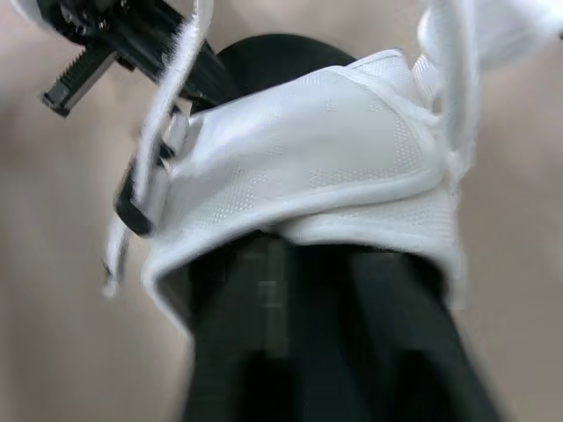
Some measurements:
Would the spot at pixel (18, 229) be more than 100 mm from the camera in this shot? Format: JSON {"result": true}
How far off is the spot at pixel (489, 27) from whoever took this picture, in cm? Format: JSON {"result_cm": 11.0}
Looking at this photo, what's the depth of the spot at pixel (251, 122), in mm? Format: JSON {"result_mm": 110}
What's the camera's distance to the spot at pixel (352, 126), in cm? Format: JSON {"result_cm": 9.0}
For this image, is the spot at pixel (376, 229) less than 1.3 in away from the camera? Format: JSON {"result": false}
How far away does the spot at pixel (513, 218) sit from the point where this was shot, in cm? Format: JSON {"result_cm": 16.2}
